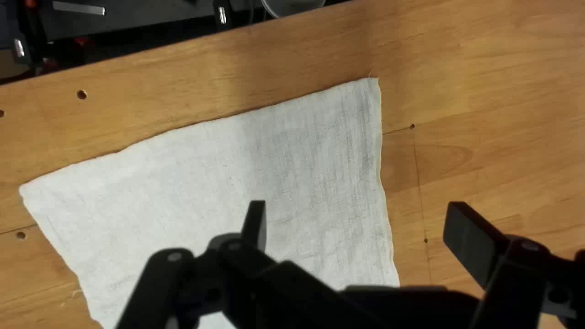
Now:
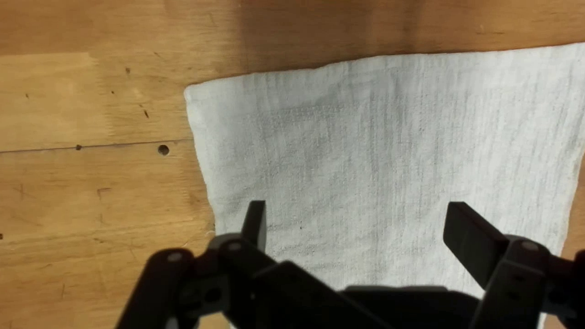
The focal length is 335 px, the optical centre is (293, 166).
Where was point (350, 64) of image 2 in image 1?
[147, 142]
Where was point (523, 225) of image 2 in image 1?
[350, 234]
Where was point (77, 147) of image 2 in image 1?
out of view
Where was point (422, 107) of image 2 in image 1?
[223, 160]
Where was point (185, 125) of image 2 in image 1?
[29, 215]
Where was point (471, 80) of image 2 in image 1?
[256, 132]
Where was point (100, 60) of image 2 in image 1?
out of view
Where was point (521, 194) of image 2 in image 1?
[338, 211]
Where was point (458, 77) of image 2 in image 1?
[244, 132]
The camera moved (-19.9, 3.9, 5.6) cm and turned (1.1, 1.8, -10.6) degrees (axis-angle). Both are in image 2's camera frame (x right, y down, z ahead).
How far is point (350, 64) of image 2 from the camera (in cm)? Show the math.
In image 1: (147, 142)
Lens distortion: small
Without the rotation = (147, 142) rotated by (-1.1, -1.8, 10.6) degrees = (141, 120)
Shift in x = 141 - 350 = -209 px
Pixels from centre = 141 - 293 = -152 px
Depth = (focal length * move right - pixels from centre * move ahead) / shift = (335 * (-19.9) - (-152) * 5.6) / (-209) = (-6666.5 - (-851.2)) / (-209) = -5815.3 / (-209) = 27.8 cm
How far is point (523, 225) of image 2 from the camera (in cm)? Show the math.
In image 1: (350, 234)
Lens distortion: small
Without the rotation = (350, 234) rotated by (-1.1, -1.8, 10.6) degrees = (325, 249)
Shift in x = 325 - 523 = -198 px
Pixels from centre = 325 - 293 = 32 px
Depth = (focal length * move right - pixels from centre * move ahead) / shift = (335 * (-19.9) - 32 * 5.6) / (-198) = (-6666.5 - 179.2) / (-198) = -6845.7 / (-198) = 34.6 cm
